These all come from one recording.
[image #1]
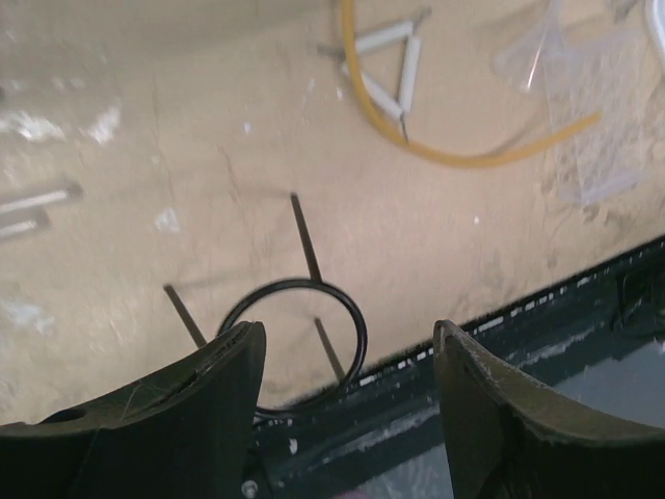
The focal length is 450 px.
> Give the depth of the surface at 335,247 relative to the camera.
I'd say 36.2cm.
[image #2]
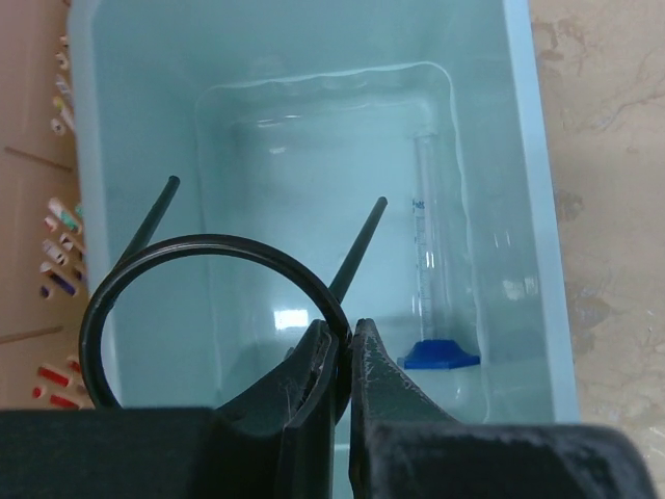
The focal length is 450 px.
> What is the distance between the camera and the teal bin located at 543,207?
19.3cm.
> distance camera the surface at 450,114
Roughly 30.4cm from the viewpoint.
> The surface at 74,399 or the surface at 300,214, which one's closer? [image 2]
It's the surface at 74,399.
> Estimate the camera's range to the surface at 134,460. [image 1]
About 6.7cm.
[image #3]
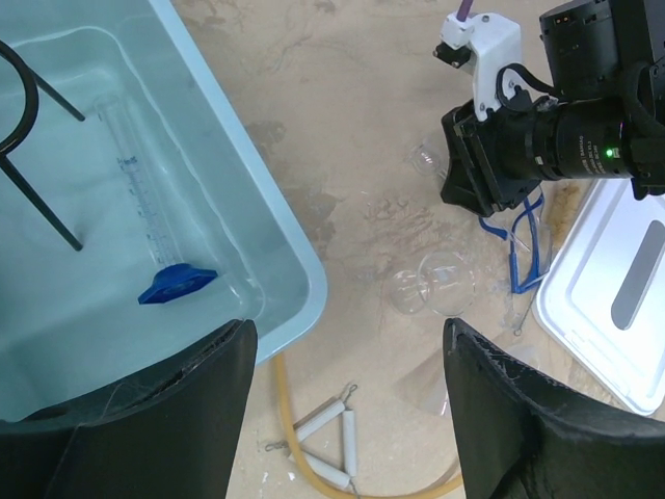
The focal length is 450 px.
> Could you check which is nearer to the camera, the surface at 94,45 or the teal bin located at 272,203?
Closer: the teal bin located at 272,203
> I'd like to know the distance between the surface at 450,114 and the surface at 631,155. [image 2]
Around 15.3cm.
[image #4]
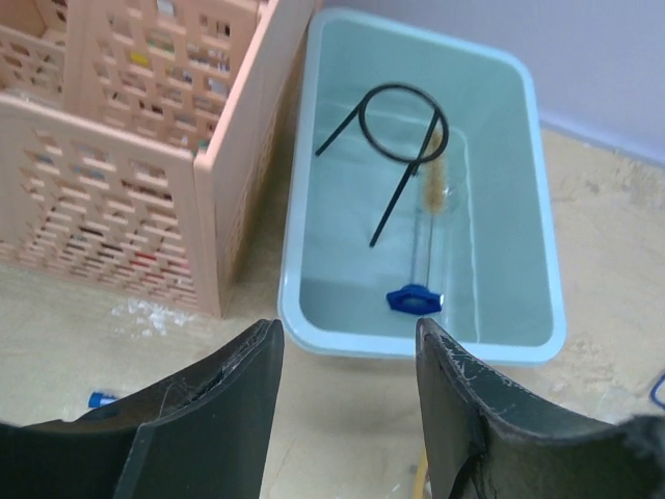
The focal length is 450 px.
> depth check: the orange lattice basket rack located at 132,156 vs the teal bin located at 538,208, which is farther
The teal bin is the farther one.
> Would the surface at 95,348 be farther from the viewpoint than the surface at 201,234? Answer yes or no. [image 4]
yes
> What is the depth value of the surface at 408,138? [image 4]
Maybe 51.2cm.
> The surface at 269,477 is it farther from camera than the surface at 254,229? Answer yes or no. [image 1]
yes
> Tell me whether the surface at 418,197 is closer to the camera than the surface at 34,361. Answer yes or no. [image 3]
no
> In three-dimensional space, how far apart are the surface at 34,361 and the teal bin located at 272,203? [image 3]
Best guess: 21.9cm.
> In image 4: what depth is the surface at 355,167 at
Its depth is about 50.1cm.
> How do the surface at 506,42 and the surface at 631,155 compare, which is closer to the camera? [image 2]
The closer one is the surface at 506,42.
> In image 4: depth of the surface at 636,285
It's about 53.2cm away.
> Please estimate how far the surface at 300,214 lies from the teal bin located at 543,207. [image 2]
Approximately 19.6cm.
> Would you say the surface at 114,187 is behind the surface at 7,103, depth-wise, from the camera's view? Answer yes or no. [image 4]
yes
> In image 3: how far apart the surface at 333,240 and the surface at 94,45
approx 24.7cm
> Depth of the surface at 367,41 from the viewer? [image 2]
Approximately 28.1cm.
